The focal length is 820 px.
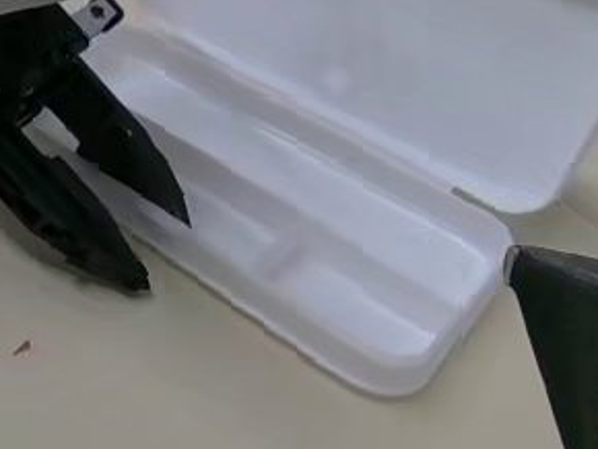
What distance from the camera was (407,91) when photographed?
12.92 inches

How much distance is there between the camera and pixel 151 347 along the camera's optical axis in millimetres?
250

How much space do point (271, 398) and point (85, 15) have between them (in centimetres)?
14.3

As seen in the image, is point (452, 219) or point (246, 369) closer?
point (246, 369)

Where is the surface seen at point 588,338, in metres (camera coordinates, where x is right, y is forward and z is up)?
(0.029, 0.091, -0.012)

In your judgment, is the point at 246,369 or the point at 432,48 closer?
the point at 246,369

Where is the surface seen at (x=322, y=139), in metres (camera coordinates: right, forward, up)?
(0.009, 0.332, 0.034)

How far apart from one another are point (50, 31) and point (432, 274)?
0.507 ft

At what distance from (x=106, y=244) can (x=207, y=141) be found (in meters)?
0.083

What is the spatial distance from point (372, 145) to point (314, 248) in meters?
0.058

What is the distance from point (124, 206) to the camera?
285 millimetres

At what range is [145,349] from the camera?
0.818 ft

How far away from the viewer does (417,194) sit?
32.0cm

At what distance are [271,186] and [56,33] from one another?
3.98 inches

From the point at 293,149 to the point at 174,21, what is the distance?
0.287 ft

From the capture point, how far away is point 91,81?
27.3 centimetres

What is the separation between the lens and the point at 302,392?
251mm

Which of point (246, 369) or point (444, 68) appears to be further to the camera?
point (444, 68)

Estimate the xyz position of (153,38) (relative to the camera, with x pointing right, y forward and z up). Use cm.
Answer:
(-6.5, 35.9, 8.4)

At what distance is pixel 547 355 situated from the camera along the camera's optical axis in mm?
101

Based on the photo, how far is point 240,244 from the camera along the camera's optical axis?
28.9 cm
